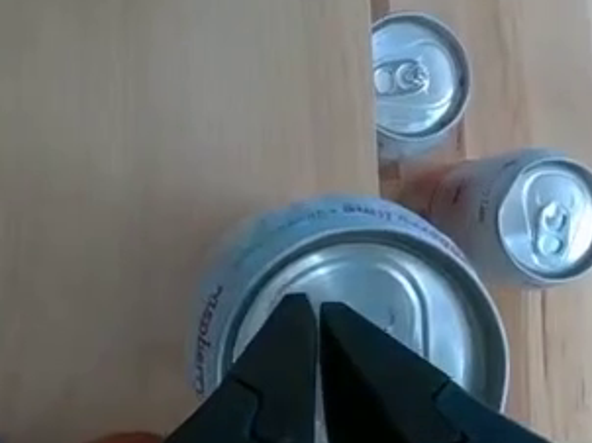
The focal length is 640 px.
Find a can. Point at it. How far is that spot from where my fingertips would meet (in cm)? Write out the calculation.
Where the fingertips would meet: at (333, 320), depth ~ 10.9 cm
Can: at (422, 73), depth ~ 26.9 cm
Forward = object depth - fingertip depth = 26.9 - 10.9 = 16.0 cm
Right of the fingertips ~ 5.3 cm
Down from the fingertips ~ -7.7 cm
Total distance = sqrt(forward**2 + right**2 + down**2) = sqrt(16.0**2 + 5.3**2 + (-7.7)**2) = 18.5 cm
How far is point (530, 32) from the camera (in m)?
0.403
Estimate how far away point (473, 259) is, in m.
0.292
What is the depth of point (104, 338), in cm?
22.7
